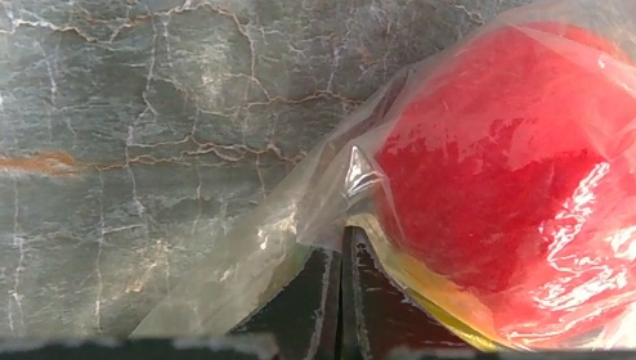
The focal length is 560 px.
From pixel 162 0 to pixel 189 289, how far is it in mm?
80

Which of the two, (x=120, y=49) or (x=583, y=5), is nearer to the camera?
(x=120, y=49)

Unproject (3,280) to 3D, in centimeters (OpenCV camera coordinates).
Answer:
(-7.6, 2.5, 14.0)

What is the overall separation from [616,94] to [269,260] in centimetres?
10.1

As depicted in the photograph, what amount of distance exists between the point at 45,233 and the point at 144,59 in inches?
1.93

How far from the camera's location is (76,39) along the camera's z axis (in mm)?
127

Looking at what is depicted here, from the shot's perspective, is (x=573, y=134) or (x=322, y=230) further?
(x=322, y=230)

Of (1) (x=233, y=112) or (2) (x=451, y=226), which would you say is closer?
(2) (x=451, y=226)

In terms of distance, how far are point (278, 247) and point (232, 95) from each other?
4.6 cm

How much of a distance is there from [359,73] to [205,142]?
0.159ft

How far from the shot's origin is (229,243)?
163 millimetres

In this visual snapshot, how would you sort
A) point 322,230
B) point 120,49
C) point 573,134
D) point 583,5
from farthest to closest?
point 583,5
point 322,230
point 120,49
point 573,134

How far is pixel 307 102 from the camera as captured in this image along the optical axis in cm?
15.7

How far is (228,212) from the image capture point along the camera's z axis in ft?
0.522

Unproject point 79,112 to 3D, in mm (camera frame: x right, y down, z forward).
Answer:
(-56, -16, 133)

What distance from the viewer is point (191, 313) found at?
0.164m

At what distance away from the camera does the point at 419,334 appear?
0.264 ft

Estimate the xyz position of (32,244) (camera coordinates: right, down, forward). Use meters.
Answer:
(-0.069, 0.016, 0.140)

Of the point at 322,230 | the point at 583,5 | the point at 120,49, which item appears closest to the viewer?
the point at 120,49

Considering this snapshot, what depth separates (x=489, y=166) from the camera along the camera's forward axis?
0.114 m

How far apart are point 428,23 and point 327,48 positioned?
0.034m

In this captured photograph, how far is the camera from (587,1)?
0.185 meters

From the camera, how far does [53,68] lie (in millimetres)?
128
